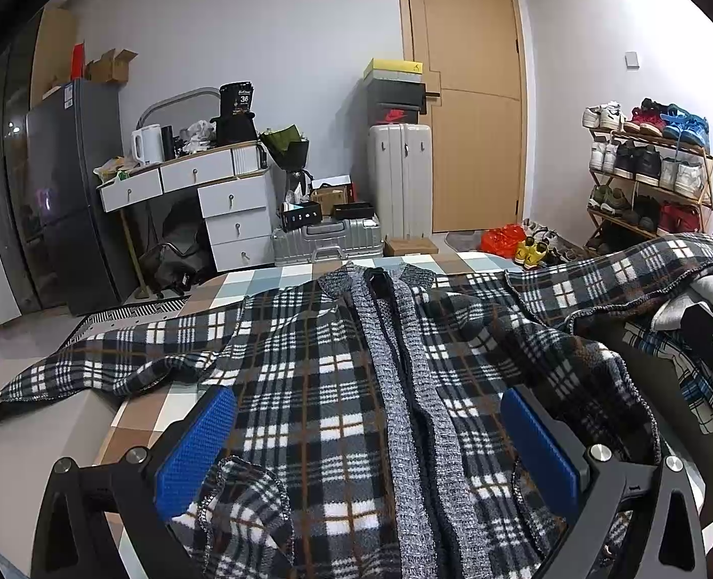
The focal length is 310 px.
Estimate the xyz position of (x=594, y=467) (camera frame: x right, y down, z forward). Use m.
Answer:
(0.061, 0.046, 0.053)

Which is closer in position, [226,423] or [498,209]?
[226,423]

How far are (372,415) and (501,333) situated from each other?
16.8cm

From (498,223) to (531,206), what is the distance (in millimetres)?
344

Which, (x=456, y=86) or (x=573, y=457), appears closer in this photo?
(x=573, y=457)

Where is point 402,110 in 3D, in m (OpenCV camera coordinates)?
(0.226, -0.909, 1.392)

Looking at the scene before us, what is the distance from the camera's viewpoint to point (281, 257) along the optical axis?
129.3cm

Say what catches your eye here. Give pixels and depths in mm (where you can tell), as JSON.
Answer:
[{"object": "shoe rack", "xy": [651, 171]}, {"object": "fridge", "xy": [75, 192]}, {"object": "door", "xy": [470, 106], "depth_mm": 1716}, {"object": "checked bed", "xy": [145, 410], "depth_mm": 299}]

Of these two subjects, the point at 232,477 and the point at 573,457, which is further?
the point at 232,477

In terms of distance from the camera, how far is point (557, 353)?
0.240m

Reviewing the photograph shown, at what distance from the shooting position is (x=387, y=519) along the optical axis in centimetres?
19.1

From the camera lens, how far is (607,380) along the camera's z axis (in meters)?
0.184

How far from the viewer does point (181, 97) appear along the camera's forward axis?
1378 millimetres

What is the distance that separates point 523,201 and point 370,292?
2138mm

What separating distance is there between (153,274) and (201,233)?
0.401m

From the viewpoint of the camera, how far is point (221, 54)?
136.0cm

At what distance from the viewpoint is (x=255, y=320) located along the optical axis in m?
0.448

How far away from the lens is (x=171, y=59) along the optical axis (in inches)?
51.17
